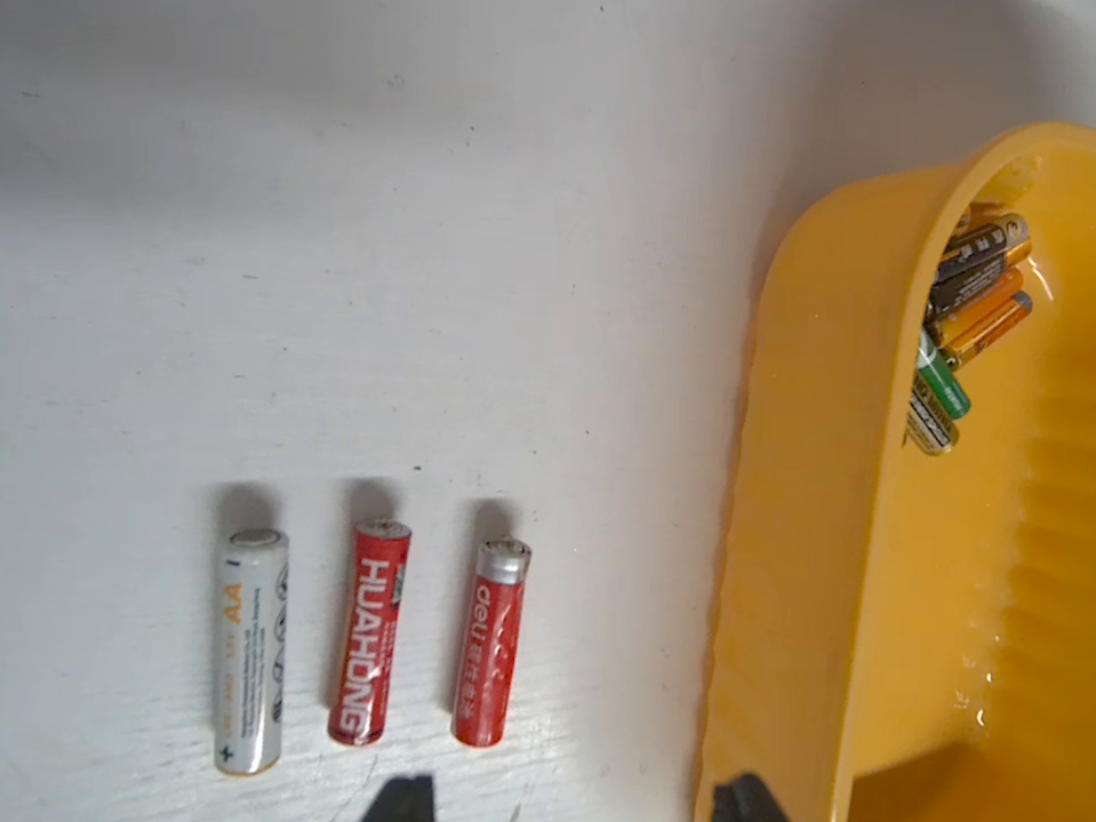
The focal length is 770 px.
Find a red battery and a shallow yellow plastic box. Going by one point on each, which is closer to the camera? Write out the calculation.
Red battery: at (501, 564), depth ~ 18.8 cm
Shallow yellow plastic box: at (966, 606), depth ~ 28.6 cm
Compare the depths: 18.8 < 28.6
Closer to the camera: red battery
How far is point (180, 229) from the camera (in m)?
0.157
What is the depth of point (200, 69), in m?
0.155
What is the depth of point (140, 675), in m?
0.165
